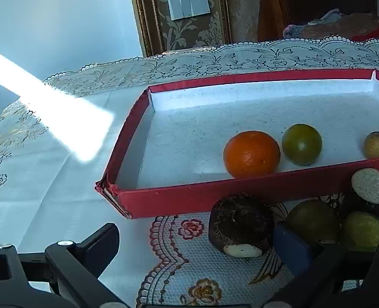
Tell me how far into the scene the red tray seen at 274,189 sits, measured from the camera. -> The red tray seen at 274,189 sits about 0.179 m away.
Next, the distance between the green fruit seen at 301,143 and the small brown fruit seen at 378,144. -> Close to 0.070 m.
Taking 0.08 m as the threshold, is the green fruit seen at 301,143 beyond it from the camera? -> yes
Which sits closer to the camera, the surface at 300,22 or the small brown fruit seen at 378,144, in this frame? -> Should be the small brown fruit seen at 378,144.
